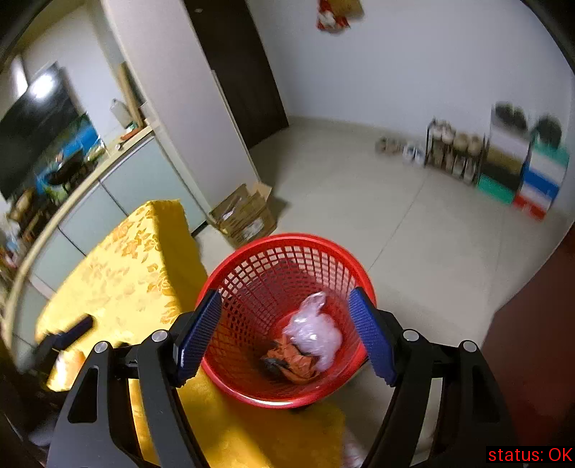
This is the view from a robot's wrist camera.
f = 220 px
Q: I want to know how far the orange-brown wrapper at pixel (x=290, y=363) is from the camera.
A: Maybe 27.7 centimetres.
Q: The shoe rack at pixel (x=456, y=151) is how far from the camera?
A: That's 101.9 centimetres.
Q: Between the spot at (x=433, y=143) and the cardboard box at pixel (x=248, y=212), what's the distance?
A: Approximately 125.7 centimetres.
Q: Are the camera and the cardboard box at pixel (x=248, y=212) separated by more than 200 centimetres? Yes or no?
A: no
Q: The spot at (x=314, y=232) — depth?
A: Depth: 117.5 centimetres.
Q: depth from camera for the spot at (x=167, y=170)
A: 108.3 centimetres from the camera.
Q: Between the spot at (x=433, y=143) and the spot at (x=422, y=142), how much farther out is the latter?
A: 22.5 centimetres, approximately.
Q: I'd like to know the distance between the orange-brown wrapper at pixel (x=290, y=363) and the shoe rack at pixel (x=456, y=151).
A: I'd say 149.8 centimetres.
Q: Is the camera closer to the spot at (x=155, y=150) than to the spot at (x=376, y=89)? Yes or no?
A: yes
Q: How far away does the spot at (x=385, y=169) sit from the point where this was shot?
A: That's 134.0 centimetres.
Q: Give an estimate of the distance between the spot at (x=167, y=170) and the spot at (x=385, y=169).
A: Approximately 136.4 centimetres.
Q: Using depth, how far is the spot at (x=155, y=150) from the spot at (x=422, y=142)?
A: Estimated: 181.0 centimetres.
